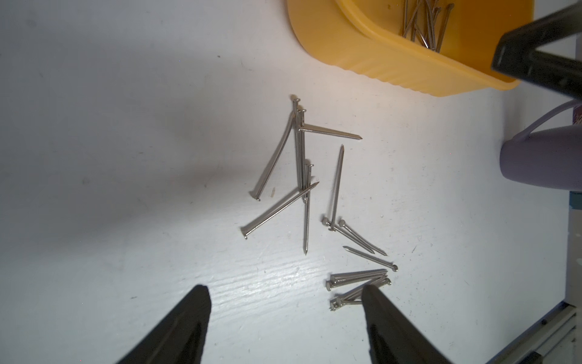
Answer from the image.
Input: Figure out whether the nail seen at [247, 229] lies left or right of the hand.
[1] right
[2] left
Output: 2
Input: what correction lines the end effector up with the yellow storage box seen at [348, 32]? horizontal and vertical
[1] right by 1.5 inches / up by 4.2 inches
[2] left by 1.5 inches / down by 4.2 inches
[3] right by 1.5 inches / down by 4.2 inches
[4] left by 1.5 inches / up by 4.2 inches
Output: 1
Input: How far is the nail seen at [247, 229] from me, looking through this camera?
[1] 14.1 inches
[2] 6.2 inches
[3] 9.4 inches
[4] 21.3 inches
Output: 2
